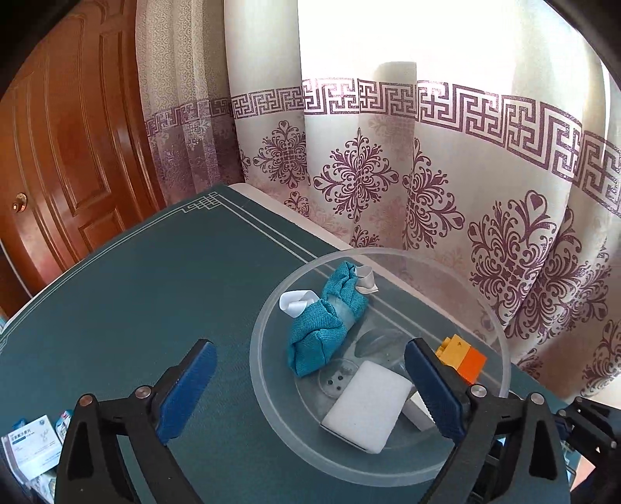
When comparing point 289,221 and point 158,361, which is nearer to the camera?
point 158,361

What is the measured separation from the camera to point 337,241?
1.076ft

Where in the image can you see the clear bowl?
[268,388]

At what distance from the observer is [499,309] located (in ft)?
0.578

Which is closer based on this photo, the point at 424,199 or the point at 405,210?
the point at 424,199

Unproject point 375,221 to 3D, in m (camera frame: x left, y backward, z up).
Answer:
(-0.105, -0.381, 0.085)

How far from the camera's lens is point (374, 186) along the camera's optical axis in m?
0.344

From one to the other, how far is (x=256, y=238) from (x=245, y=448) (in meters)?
0.267

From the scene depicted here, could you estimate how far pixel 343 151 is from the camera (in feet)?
0.901

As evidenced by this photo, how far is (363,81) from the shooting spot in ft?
0.753

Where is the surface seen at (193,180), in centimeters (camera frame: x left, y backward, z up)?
(27.4, -47.4, 21.3)

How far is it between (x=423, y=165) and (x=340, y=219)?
0.149 m

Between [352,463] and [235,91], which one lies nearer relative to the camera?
[352,463]

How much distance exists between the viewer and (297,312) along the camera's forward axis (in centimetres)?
16.4

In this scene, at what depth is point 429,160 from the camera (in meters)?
0.207

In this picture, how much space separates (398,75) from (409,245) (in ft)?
0.761

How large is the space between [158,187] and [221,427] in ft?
3.061

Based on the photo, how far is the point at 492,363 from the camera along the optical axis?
0.533 feet
